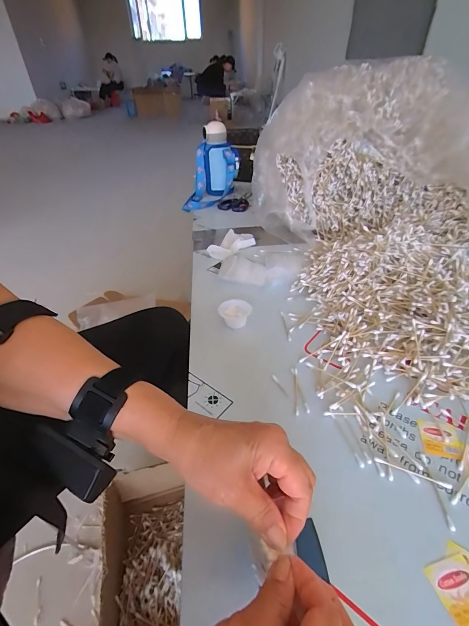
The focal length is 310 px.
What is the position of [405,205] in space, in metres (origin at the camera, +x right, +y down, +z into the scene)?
(0.385, -0.241, 0.704)

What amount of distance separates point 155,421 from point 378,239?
502 mm

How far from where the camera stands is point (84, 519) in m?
0.702

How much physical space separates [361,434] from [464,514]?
11.0 centimetres

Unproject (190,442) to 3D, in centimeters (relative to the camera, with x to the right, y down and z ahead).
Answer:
(-3.2, 9.3, 22.5)

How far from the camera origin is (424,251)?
560mm

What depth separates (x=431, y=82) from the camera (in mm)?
653

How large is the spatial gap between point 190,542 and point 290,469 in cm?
16.0

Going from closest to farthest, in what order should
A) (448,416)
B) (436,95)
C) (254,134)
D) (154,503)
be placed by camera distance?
(448,416), (436,95), (154,503), (254,134)

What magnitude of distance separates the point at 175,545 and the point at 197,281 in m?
0.523

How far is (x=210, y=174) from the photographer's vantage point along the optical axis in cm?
101.5

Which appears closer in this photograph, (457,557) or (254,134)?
(457,557)

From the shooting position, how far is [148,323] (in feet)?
1.647

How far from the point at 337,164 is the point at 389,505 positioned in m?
0.650

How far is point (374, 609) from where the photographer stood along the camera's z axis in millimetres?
251

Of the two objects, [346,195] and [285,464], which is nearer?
[285,464]

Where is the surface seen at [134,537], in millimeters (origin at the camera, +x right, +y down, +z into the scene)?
(-210, 471, 659)

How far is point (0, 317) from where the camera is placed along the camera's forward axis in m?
0.248

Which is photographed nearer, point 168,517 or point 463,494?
point 463,494

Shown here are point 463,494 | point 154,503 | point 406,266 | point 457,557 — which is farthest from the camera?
point 154,503

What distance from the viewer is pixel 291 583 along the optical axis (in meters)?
0.201

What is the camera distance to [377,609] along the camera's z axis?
250 millimetres

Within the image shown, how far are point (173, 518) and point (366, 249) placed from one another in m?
0.680
